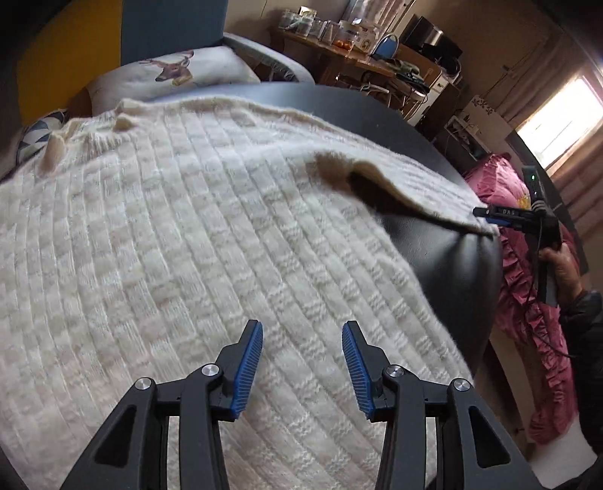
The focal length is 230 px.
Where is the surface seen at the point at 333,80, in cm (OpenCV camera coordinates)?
(14.3, -81.8, 78.1)

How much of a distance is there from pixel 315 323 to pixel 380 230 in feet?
0.366

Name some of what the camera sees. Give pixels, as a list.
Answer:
- cream cable-knit sweater [170,234]

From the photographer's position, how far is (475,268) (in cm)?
27.1

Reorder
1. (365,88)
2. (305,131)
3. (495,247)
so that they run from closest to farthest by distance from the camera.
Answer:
(305,131), (495,247), (365,88)

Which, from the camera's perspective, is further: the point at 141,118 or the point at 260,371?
the point at 141,118

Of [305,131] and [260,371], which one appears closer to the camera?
[260,371]

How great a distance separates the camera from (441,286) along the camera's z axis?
21.7cm

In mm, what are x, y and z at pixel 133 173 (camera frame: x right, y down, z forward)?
(-144, -79, 149)

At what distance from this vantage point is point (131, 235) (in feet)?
0.421

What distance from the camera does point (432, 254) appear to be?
0.234 meters

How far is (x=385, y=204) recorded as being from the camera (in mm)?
236

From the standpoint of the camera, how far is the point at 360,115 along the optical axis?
1.220 ft

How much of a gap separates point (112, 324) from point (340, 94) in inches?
21.40

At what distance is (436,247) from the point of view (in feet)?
0.800

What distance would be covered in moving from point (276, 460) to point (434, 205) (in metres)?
0.338

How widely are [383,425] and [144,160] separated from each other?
28.5cm

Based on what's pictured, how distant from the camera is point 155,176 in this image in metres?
0.155
